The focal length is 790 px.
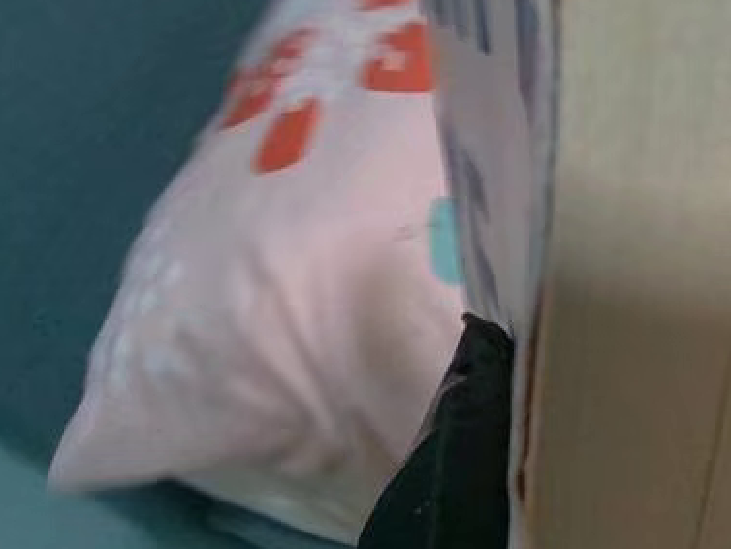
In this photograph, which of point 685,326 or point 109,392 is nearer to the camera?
point 685,326

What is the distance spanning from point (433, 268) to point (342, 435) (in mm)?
93

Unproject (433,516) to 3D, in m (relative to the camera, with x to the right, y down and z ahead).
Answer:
(0.006, 0.021, 0.070)

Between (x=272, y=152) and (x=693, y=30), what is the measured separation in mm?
407

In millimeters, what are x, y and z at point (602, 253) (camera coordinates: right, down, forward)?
(17, -1, 55)

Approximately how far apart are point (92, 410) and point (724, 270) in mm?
465

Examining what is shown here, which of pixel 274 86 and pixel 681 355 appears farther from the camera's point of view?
pixel 274 86

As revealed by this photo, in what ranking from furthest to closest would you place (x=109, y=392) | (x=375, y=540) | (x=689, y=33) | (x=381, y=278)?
(x=109, y=392) > (x=381, y=278) > (x=375, y=540) > (x=689, y=33)

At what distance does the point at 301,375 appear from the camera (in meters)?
0.399

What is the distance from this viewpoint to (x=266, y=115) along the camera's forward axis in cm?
47.2

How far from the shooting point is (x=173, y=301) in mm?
436

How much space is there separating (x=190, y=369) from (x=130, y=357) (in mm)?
43

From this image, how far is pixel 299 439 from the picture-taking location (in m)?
0.410

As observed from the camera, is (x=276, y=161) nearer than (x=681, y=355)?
No

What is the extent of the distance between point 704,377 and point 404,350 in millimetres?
324

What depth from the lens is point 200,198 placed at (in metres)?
0.454

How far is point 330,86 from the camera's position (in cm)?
46.1

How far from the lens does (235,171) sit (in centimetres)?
45.3

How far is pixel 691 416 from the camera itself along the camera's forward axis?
0.057 metres

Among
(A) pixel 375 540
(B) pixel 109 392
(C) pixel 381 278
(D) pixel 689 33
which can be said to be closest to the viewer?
(D) pixel 689 33

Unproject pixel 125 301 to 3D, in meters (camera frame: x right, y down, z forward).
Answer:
(-0.131, 0.015, 0.464)

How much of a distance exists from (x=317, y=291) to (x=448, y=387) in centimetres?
31.4

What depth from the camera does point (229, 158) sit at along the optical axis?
0.464 m
